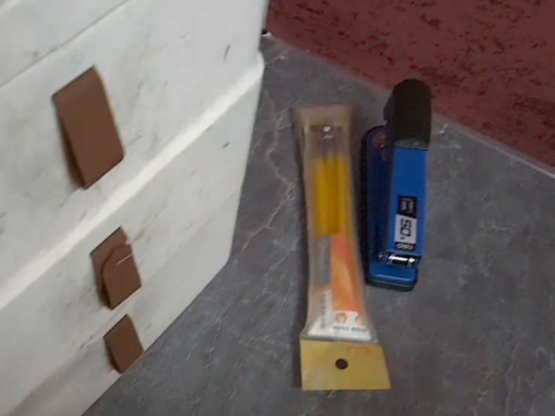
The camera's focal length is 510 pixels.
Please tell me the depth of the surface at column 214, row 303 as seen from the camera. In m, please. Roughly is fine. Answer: Somewhere near 0.37 meters.
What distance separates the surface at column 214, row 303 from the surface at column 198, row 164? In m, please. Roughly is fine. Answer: I get 0.13 meters.
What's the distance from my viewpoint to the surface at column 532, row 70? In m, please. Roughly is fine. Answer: I'd estimate 0.56 meters.
